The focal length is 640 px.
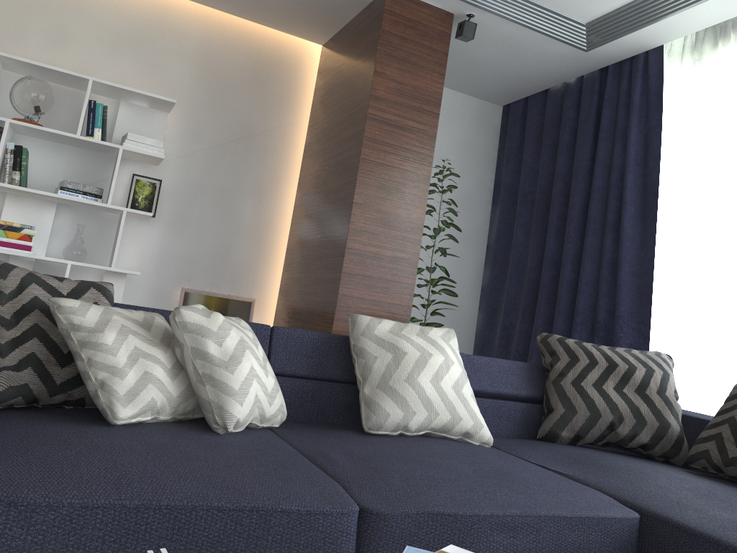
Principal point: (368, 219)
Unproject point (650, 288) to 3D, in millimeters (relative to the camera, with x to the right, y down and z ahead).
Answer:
(1588, 387, 3583)

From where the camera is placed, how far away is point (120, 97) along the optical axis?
3994 mm

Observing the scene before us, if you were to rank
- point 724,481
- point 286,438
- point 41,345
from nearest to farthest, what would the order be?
1. point 41,345
2. point 286,438
3. point 724,481

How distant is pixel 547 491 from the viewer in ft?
5.55

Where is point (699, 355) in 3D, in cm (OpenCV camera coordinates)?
(170, 70, 327)

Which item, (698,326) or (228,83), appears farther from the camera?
(228,83)

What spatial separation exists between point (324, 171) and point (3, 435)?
9.04 feet

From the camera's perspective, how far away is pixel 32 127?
3.57m

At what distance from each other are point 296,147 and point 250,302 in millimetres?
1148

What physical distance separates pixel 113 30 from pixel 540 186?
307 centimetres

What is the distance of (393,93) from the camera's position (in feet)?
11.8

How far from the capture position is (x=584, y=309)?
3.96 m

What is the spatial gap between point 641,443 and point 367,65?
238cm

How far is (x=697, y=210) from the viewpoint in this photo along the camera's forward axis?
3486 mm

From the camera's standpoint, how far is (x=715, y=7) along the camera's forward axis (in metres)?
3.33

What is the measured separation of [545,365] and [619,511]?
1.08 meters

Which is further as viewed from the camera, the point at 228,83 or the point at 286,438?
the point at 228,83

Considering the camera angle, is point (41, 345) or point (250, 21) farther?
point (250, 21)

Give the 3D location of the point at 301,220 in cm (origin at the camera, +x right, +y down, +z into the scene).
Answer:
(-44, 1, 418)

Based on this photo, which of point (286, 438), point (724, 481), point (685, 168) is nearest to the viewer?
point (286, 438)

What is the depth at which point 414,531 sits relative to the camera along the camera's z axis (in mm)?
1384

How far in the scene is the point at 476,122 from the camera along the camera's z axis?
5102 millimetres

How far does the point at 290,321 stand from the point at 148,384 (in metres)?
2.31
